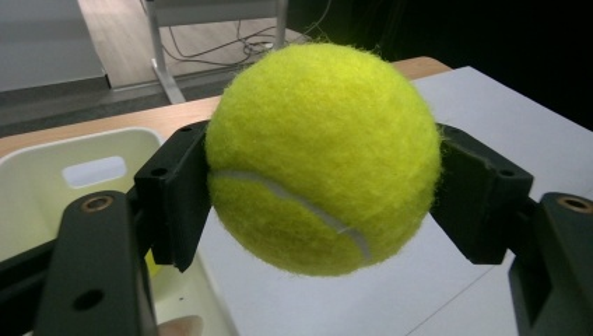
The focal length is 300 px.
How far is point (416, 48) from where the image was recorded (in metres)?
1.521

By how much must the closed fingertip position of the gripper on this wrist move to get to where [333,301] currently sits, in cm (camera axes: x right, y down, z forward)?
(2.5, 11.2, 13.5)

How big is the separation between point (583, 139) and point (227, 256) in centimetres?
58.1

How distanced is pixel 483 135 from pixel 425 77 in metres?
0.173

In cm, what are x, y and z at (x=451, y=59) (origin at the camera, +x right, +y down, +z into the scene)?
(70.8, -49.8, 138.1)

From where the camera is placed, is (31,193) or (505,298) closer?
(31,193)

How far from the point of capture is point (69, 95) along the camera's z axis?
152.0 centimetres

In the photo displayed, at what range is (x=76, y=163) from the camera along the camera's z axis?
224mm

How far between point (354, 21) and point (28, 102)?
1.755m

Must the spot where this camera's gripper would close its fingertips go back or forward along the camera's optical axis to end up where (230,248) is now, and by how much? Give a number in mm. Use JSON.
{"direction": "forward", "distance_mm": 155}

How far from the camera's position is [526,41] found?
109.4 cm

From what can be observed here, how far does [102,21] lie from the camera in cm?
217.4

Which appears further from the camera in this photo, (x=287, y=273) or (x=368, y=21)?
(x=368, y=21)

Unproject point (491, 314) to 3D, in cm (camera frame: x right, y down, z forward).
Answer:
(16.4, 12.3, 25.4)

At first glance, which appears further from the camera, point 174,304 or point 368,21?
point 368,21

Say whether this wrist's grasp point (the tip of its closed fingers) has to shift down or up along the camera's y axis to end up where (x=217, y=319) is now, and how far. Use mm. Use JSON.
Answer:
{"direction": "down", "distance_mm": 84}

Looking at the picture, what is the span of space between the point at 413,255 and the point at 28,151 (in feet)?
1.037

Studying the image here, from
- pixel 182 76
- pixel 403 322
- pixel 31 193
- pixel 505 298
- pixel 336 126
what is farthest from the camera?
pixel 182 76

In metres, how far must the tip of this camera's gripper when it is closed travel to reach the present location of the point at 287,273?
0.174

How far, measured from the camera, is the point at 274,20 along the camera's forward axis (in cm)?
248.3

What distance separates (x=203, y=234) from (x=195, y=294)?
0.057m

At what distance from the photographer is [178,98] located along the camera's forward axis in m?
1.562

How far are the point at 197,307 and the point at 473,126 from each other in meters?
0.456

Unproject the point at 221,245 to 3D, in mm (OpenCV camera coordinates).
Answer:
(-65, 67, 264)

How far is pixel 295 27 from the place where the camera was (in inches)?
87.19

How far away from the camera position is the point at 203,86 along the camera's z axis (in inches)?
70.48

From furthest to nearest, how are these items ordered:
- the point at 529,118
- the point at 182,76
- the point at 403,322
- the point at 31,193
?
1. the point at 182,76
2. the point at 529,118
3. the point at 403,322
4. the point at 31,193
